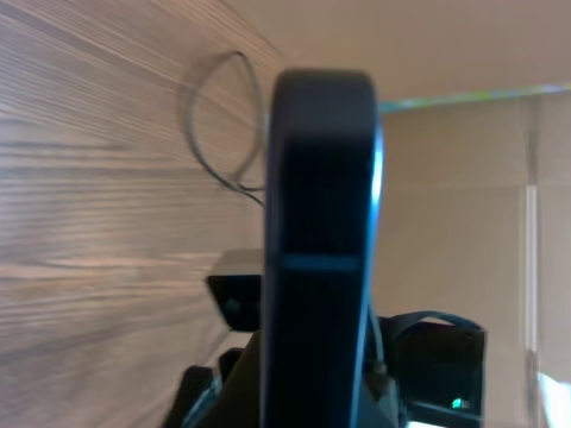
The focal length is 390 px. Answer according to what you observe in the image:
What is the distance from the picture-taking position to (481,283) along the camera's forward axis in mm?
943

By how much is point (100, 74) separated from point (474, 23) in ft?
1.864

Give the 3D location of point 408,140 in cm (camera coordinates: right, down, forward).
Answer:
(33.0, -19.6, 103.5)

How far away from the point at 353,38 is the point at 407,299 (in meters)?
0.663

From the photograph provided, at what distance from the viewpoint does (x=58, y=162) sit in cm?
35.1

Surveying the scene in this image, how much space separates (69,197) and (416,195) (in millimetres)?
856

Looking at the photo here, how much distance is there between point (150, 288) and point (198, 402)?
27.2 cm

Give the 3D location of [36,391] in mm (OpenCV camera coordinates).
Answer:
(-216, 154, 332)

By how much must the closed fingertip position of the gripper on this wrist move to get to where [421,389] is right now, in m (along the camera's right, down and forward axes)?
(0.089, 0.079, 0.152)

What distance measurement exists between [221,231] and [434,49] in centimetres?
52.0

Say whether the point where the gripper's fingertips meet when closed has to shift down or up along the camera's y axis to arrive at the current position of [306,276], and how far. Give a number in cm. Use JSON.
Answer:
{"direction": "up", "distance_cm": 2.6}

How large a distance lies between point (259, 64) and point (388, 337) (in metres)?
0.538

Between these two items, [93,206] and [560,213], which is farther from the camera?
[560,213]

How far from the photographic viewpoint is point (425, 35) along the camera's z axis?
667 millimetres

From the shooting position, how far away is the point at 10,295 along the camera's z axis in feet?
1.031

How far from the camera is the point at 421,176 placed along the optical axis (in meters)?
1.016

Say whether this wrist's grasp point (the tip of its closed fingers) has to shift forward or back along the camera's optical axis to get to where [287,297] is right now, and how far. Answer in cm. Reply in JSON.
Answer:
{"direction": "back", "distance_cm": 4.4}

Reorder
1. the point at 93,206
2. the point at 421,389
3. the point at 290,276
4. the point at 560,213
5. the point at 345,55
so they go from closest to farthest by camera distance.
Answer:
1. the point at 290,276
2. the point at 421,389
3. the point at 93,206
4. the point at 345,55
5. the point at 560,213

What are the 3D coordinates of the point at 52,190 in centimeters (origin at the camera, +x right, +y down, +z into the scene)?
(-21.0, -2.1, 34.6)

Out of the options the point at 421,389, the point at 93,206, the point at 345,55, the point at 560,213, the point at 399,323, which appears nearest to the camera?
the point at 421,389

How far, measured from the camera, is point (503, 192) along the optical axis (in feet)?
3.049

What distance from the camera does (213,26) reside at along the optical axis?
1.807 ft

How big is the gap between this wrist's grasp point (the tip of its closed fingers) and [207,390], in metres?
0.134

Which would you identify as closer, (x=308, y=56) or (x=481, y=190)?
(x=308, y=56)

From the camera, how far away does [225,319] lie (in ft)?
0.704

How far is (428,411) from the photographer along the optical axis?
0.868ft

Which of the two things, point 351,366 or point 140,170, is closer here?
point 351,366
